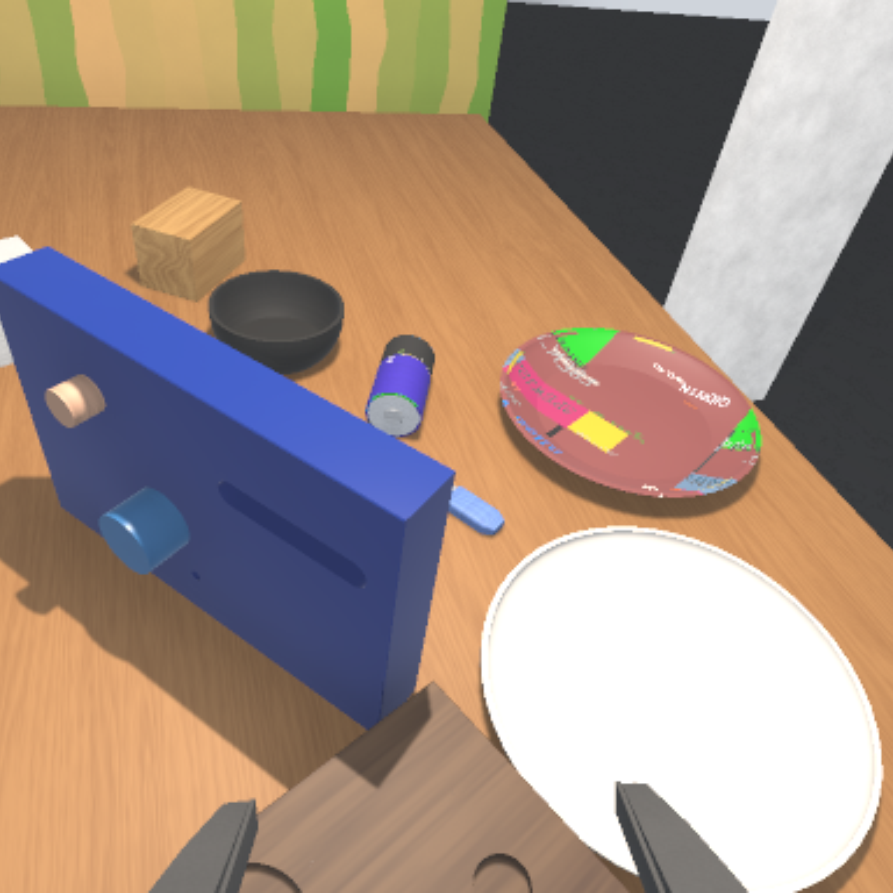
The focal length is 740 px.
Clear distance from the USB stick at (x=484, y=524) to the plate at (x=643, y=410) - 0.05 metres
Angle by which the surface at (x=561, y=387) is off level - 0°
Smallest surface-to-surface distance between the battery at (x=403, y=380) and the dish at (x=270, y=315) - 0.03 metres
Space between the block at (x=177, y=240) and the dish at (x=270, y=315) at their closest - 0.03 metres
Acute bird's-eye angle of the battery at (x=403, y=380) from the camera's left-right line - 83°
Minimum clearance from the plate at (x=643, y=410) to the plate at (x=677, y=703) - 0.02 metres
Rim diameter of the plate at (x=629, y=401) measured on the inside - 0.16 metres
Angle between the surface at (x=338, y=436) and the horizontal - 0°
